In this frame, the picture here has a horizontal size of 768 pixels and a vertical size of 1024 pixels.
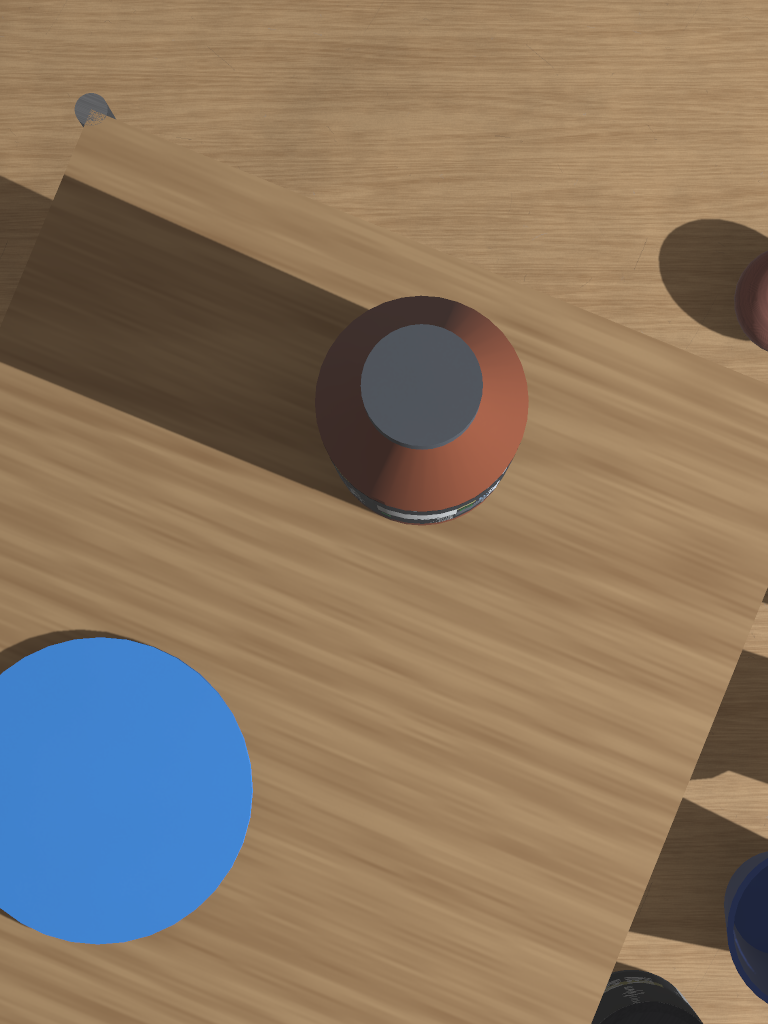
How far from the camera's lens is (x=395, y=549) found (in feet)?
2.592

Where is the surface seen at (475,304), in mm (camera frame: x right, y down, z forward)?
(28, -64, 793)

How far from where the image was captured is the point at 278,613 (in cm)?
79.0

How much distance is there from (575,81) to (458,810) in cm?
64.3

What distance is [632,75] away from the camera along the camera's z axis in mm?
1342

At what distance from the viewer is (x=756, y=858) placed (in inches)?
50.22

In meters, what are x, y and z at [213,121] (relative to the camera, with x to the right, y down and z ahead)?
(-0.088, -0.203, 1.344)

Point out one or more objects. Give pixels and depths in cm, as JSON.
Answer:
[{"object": "bottle", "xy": [421, 408], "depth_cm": 63.5}]

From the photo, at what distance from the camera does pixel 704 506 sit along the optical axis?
789 millimetres

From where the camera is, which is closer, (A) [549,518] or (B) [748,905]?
(A) [549,518]

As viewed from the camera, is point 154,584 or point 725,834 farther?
point 725,834

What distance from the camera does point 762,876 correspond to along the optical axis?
51.91 inches

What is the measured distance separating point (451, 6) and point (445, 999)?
0.695m

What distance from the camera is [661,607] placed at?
788 mm

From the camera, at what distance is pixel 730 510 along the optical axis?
2.589 ft

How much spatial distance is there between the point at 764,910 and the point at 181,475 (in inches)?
24.51

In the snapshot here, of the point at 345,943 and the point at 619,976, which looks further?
the point at 619,976

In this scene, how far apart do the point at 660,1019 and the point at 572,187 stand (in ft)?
1.404
